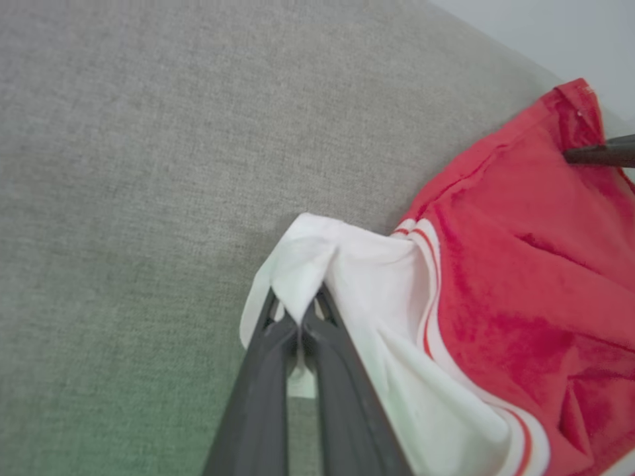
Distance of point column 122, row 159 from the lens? Close to 0.125 m.
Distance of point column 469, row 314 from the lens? Close to 0.152 m.
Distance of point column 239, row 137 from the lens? Close to 0.147 m.
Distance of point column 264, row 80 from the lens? Close to 0.164 m.
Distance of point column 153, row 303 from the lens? Close to 0.114 m.
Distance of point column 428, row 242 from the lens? Close to 0.153 m.
